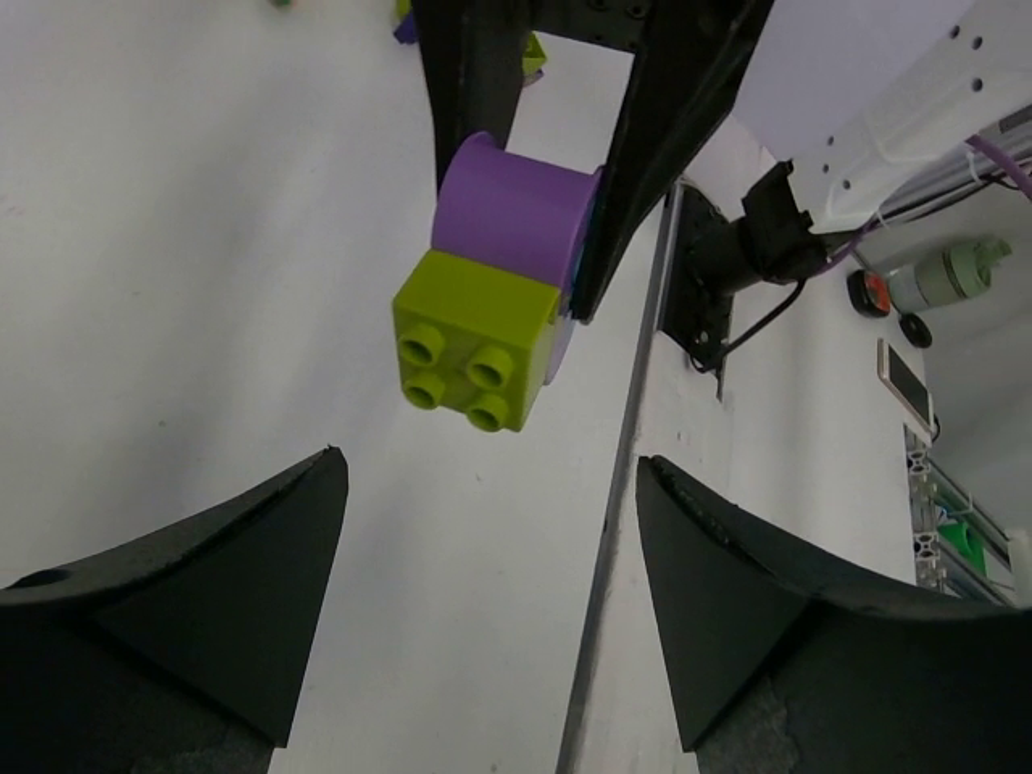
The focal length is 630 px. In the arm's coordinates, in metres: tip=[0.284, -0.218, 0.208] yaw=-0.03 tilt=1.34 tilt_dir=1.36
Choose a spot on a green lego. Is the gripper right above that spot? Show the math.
Green lego: pixel (474, 323)
Spot straight below the gripper: (250, 555)
Error right in the picture ≈ -0.021 m (measured in the arm's xy plane; from this camera angle, the point appears right of the landing spot)
Error up in the picture ≈ 0.020 m
Picture right, in the arm's axes = (cos(yaw), sin(yaw)) = (cos(-0.03), sin(-0.03)) = (1.000, -0.030)
Picture up, in the arm's axes = (-sin(yaw), cos(yaw)) = (0.030, 1.000)
Move = error right × picture right + error up × picture up = -0.021 × (1.000, -0.030) + 0.020 × (0.030, 1.000) = (-0.020, 0.021) m
Target = tip + move = (0.284, -0.218) + (-0.020, 0.021) = (0.264, -0.197) m
Length of the move = √((-0.020)² + 0.021²) = 0.029 m
Lined up (within 0.02 m)? 0.029 ≥ 0.02, so no
